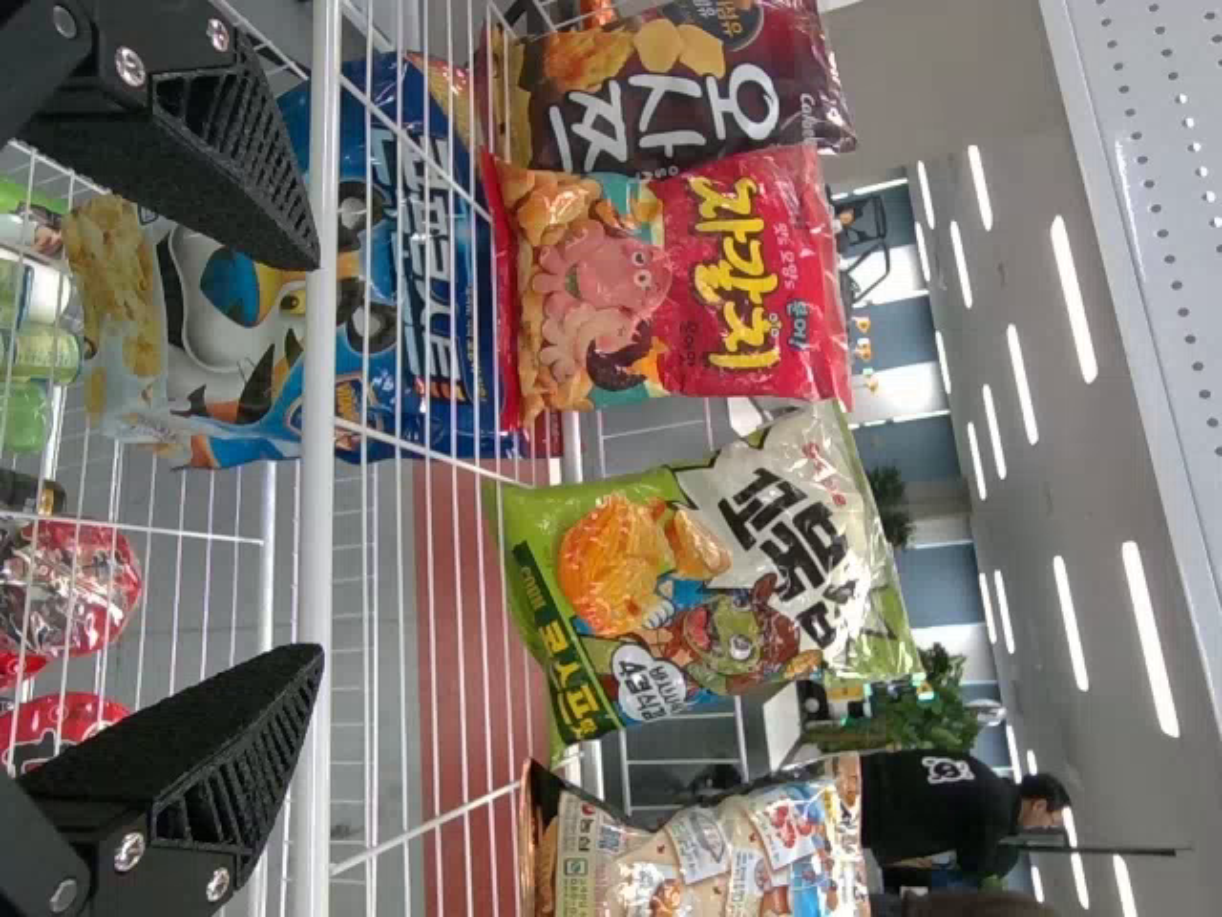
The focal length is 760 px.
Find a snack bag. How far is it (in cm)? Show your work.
Pixel: (684, 285)
Opposite edges: (499, 289), (835, 273)
Size in pixels = sqrt((835 - 499)**2 + (289 - 273)**2) = 336 px
Real size ~ 20.5 cm
Depth = focal length * real size / size in pixels = 760 * 20.5 / 336 = 46.4 cm
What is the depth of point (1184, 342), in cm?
40.2
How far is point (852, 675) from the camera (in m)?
0.429
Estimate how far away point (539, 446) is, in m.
0.529
